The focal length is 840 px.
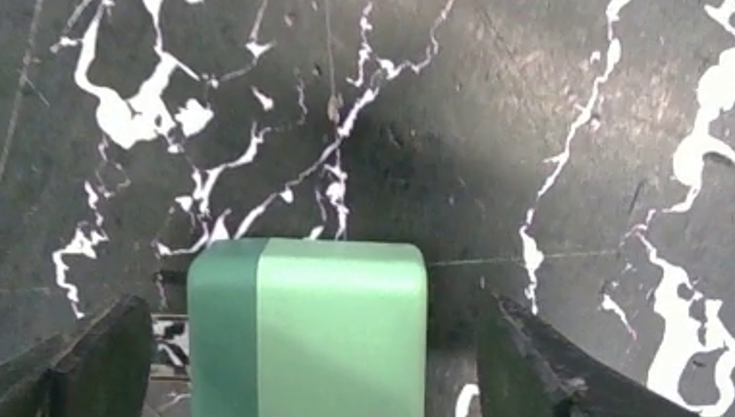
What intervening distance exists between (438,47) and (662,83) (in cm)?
4.7

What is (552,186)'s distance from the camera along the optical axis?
0.585 ft

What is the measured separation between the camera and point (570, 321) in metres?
0.183

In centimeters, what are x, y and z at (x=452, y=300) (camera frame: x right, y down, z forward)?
(1.8, 2.0, 18.3)

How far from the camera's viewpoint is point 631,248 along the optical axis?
18.0 centimetres

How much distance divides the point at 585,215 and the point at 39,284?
0.398 ft

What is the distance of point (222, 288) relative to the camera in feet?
0.514

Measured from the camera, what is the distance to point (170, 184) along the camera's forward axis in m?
0.181

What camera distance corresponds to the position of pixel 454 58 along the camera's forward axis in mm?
175

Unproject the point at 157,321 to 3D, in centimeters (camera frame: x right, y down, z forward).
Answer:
(-4.7, 2.5, 18.6)

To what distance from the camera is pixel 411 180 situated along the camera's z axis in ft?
0.588

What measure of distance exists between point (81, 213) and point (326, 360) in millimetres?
67

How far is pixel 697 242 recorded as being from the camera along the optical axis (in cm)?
17.9

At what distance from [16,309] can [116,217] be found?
0.107 feet

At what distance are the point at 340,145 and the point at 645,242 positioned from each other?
68mm

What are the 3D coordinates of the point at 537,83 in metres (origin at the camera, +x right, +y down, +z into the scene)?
(0.035, -0.026, 0.175)

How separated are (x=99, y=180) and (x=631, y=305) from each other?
119 millimetres

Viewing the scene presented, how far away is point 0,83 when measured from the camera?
0.587ft
